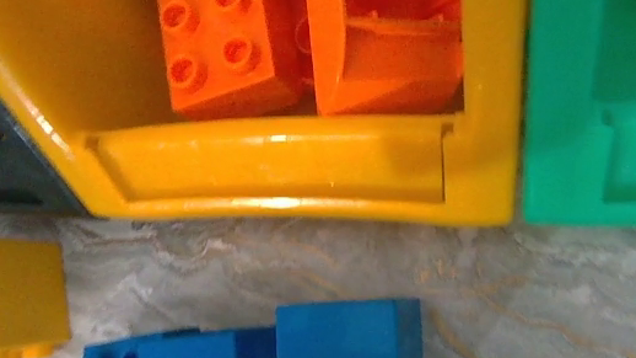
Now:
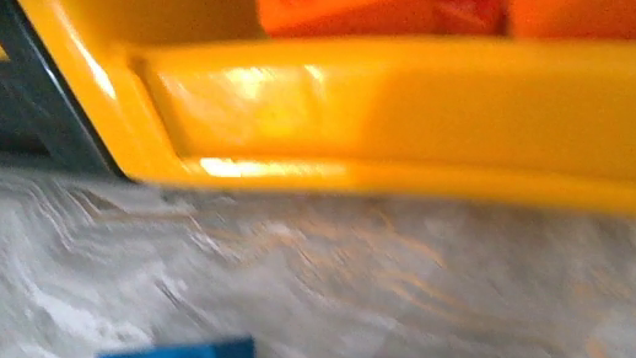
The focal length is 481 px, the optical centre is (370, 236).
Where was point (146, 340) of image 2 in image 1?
[125, 333]
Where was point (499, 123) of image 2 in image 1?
[316, 168]
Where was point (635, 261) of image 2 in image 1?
[461, 251]
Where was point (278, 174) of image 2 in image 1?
[192, 207]
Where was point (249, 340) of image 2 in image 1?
[197, 328]
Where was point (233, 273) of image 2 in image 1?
[185, 280]
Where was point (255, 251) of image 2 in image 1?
[200, 262]
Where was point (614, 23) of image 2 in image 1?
[374, 102]
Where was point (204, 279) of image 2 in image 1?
[165, 286]
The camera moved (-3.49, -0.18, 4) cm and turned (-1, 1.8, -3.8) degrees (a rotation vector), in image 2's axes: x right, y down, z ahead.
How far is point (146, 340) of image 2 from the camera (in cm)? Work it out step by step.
In image 1: (125, 333)
Lens distortion: small
Corrected for the turn = (125, 333) rotated by (1, -1.8, 3.8) degrees = (101, 309)
Parallax in x = 101 - 146 = -45 px
Pixels from centre = 101 - 370 = -269 px
Depth = (focal length × move right - pixels from centre × move ahead) / parallax = (481 × (-3.49) - (-269) × 4) / (-45) = (-1678.69 - (-1076)) / (-45) = -602.69 / (-45) = 13.4 cm
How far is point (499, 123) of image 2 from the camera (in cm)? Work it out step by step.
In image 1: (316, 168)
Lens distortion: small
Corrected for the turn = (316, 168) rotated by (1, -1.8, 3.8) degrees = (305, 155)
Parallax in x = 305 - 499 = -194 px
Pixels from centre = 305 - 370 = -65 px
Depth = (focal length × move right - pixels from centre × move ahead) / parallax = (481 × (-3.49) - (-65) × 4) / (-194) = (-1678.69 - (-260)) / (-194) = -1418.69 / (-194) = 7.3 cm
